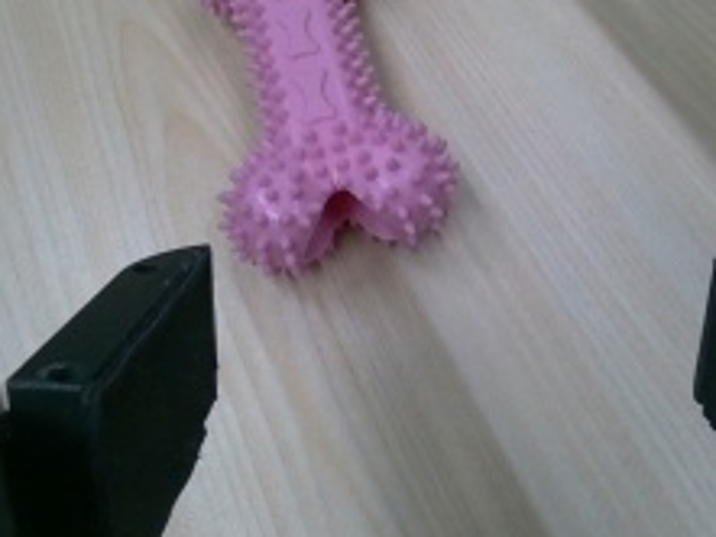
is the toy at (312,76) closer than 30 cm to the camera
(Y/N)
Y

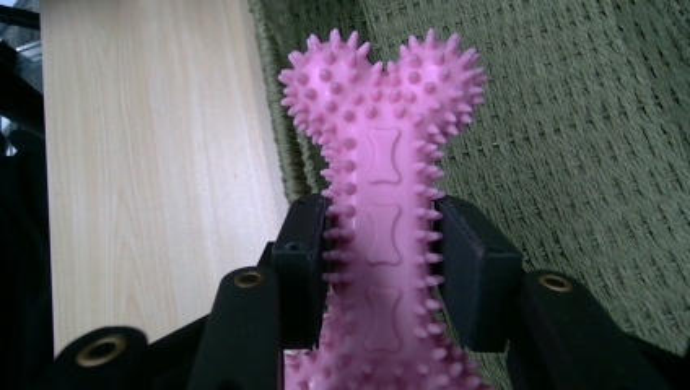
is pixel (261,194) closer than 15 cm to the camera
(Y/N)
N

